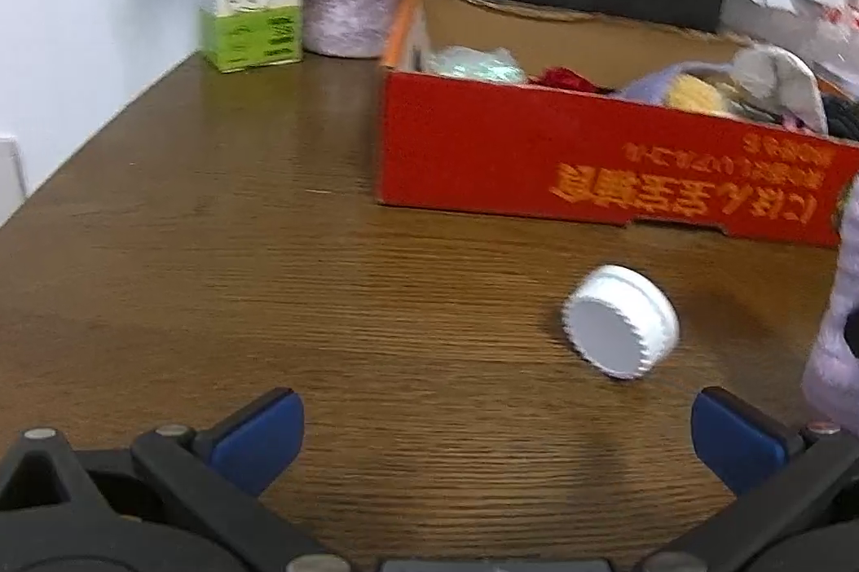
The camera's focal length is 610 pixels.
**is the white screw cap thinner than 79 millimeters across
(yes/no)**
Yes.

**Tell me how far it is between the white screw cap near (622, 320) and the wooden table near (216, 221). (Unit: millimeters)**
193 millimeters.

**Quick one: depth of the white screw cap in millimeters?**
199 millimeters.

